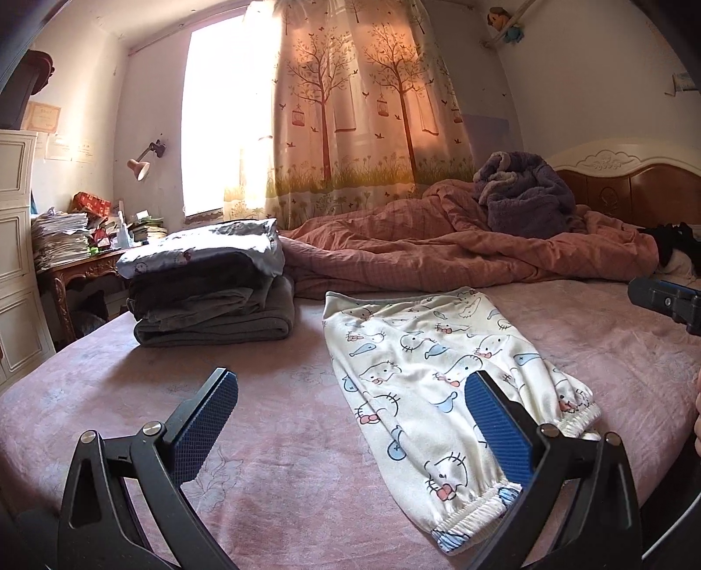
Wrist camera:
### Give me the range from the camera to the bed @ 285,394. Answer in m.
0.247

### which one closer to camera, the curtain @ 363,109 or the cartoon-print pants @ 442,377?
cartoon-print pants

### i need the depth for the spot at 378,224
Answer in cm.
87.5

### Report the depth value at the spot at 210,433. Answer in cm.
7.7

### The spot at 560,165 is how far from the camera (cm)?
105.9

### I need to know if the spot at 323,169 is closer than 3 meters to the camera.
Yes.

